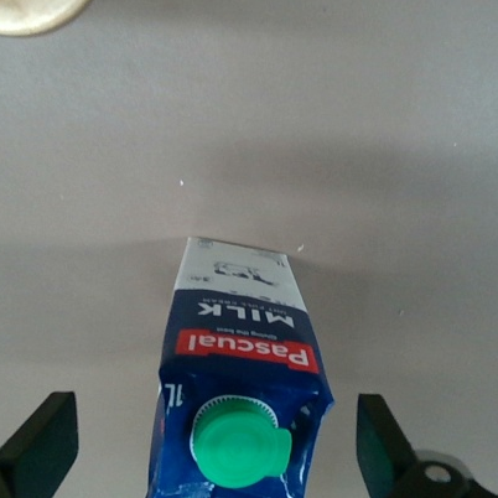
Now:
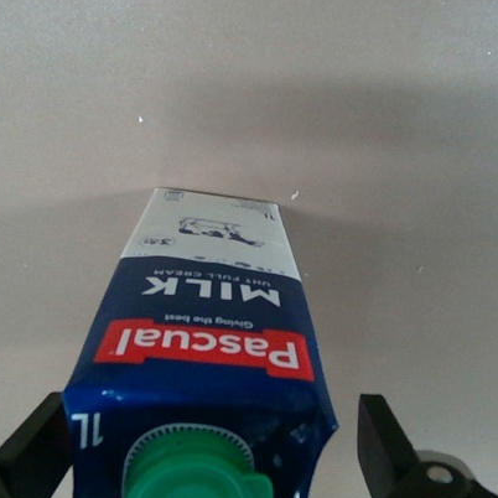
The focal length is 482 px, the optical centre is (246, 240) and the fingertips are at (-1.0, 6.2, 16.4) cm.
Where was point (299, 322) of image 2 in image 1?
[307, 338]
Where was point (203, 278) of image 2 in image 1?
[238, 305]
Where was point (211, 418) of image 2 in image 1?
[252, 393]
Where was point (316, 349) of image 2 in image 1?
[319, 356]
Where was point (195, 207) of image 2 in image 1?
[224, 254]
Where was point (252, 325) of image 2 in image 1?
[276, 337]
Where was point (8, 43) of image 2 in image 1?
[83, 120]
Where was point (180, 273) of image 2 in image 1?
[221, 301]
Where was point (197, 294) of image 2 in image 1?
[236, 316]
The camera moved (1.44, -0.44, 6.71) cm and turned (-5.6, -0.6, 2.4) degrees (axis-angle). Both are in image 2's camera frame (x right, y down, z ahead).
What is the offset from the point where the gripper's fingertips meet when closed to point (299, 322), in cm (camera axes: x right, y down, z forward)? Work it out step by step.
Same point in image 1: (307, 338)
Lens distortion: small
Corrected for the turn = (307, 338) rotated by (5.6, 0.6, -2.4) degrees = (314, 287)
Parallax in y = 287 - 322 = -35 px
Pixels from centre = 287 - 240 = 47 px
Depth = (focal length * move down - pixels from centre * move ahead) / parallax = (482 * (-0.44) - 47 * 6.71) / (-35) = (-212.08 - 315.37) / (-35) = -527.45 / (-35) = 15.1 cm
Right of the camera = (x - centre x) * depth / focal length = (299 - 246) * 15.1 / 482 = 1.7 cm
Down from the camera = (y - centre y) * depth / focal length = (322 - 240) * 15.1 / 482 = 2.6 cm
Offset = (right, down, depth) - fingertips = (1.7, 2.6, 15.1) - (-1.0, 6.2, 16.4) = (2.7, -3.6, -1.3) cm
Between the fingers? no
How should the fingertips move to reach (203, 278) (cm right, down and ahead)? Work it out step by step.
Same point in image 1: (238, 305)
Lens distortion: small
Corrected for the turn = (238, 305) rotated by (5.6, 0.6, -2.4) degrees = (245, 258)
Parallax in x = 245 - 203 = 42 px
Pixels from centre = 245 - 246 = -1 px
Depth = (focal length * move right - pixels from centre * move ahead) / parallax = (482 * 1.44 - (-1) * 6.71) / 42 = (694.08 - (-6.71)) / 42 = 700.79 / 42 = 16.7 cm
Right of the camera = (x - centre x) * depth / focal length = (203 - 246) * 16.7 / 482 = -1.5 cm
Down from the camera = (y - centre y) * depth / focal length = (278 - 240) * 16.7 / 482 = 1.3 cm
Offset = (right, down, depth) - fingertips = (-1.5, 1.3, 16.7) - (-1.0, 6.2, 16.4) = (-0.5, -4.9, 0.3) cm
Between the fingers? no
